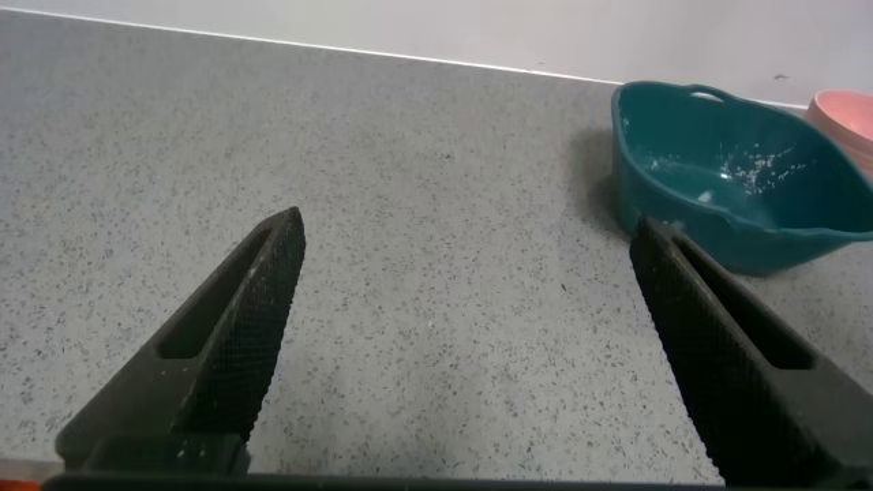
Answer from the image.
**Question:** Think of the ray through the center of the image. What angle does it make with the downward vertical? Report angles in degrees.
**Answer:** 45

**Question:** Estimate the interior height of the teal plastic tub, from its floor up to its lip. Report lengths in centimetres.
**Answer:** 7.5

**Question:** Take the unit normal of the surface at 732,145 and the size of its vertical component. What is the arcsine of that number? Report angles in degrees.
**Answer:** 15

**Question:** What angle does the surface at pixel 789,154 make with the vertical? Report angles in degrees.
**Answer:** 18

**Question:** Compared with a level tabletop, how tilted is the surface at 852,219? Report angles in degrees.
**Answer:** 79

